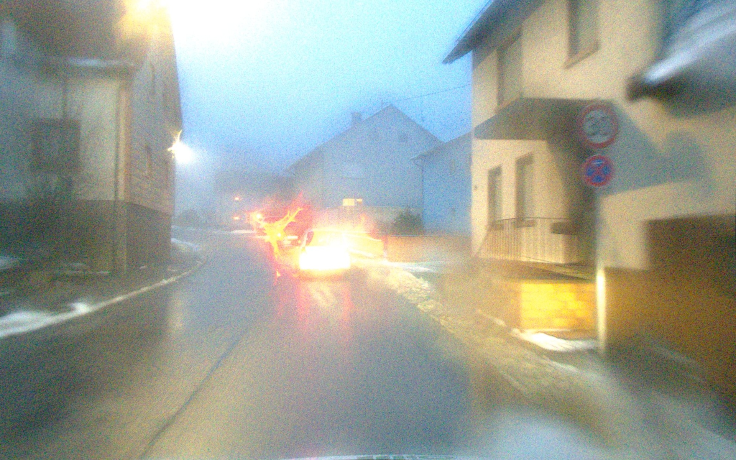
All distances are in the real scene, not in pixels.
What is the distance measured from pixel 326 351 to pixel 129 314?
4.99 metres

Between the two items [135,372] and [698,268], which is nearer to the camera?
[135,372]

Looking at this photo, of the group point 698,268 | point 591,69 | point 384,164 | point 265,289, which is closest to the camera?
point 698,268

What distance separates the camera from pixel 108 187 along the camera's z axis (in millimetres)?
17882

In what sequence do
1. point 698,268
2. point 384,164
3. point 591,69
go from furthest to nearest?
point 384,164, point 591,69, point 698,268

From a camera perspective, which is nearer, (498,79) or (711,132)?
(711,132)

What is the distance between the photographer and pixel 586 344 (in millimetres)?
8696

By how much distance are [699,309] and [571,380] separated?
2253mm

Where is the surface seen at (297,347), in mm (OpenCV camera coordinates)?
(-983, 1491, 7978)

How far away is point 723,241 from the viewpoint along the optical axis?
6.98 m

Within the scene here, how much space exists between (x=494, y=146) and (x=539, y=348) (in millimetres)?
7035

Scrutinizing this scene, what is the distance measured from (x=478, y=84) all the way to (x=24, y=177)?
12157 millimetres

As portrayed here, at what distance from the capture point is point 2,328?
8777 mm

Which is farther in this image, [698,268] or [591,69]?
[591,69]

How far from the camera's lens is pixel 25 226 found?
17.4m

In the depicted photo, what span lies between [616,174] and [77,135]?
1494 cm

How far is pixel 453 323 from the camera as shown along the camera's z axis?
32.9 ft

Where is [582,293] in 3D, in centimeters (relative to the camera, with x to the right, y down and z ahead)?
(313, 96, 928)

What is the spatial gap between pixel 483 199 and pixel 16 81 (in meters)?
13.4

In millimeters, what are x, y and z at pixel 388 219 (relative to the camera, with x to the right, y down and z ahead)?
(926, -444, 41106)

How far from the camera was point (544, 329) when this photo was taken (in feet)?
29.7

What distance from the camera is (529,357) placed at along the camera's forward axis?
7.34m

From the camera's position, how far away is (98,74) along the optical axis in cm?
1780
